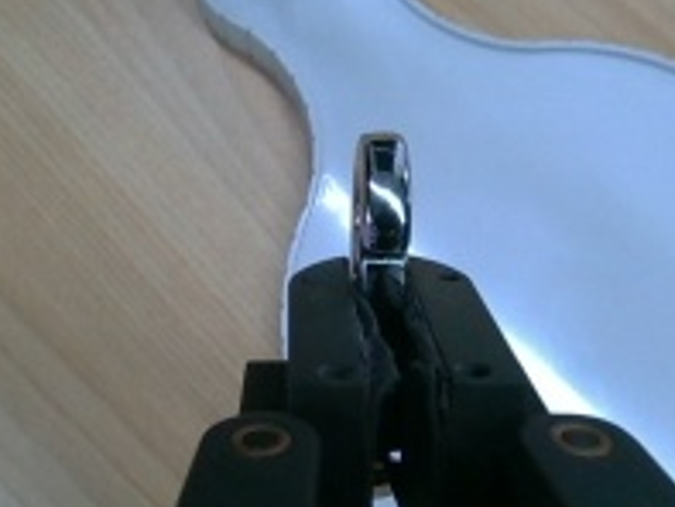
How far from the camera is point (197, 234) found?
229 millimetres

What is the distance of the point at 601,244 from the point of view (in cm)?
21.8

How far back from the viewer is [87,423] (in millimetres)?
215

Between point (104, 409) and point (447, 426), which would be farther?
point (104, 409)

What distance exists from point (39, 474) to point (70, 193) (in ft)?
0.28

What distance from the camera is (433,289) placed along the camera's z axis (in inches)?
3.96

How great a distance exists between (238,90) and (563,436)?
18.9 cm

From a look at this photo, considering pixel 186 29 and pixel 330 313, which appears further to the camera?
pixel 186 29

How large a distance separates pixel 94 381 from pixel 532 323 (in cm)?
12.9

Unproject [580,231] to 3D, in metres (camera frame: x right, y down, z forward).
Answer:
(0.070, -0.006, 0.219)

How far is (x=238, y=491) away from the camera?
0.209 feet

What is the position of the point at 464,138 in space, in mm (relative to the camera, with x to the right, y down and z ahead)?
(38, -34, 225)

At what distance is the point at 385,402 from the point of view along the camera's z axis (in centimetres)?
9.1

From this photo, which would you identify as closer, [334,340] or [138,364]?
[334,340]

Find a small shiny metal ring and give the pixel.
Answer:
[378, 203]

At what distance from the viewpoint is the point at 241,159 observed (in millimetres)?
235

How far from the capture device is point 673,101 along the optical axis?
0.750 ft

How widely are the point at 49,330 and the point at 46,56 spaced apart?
9.1 cm
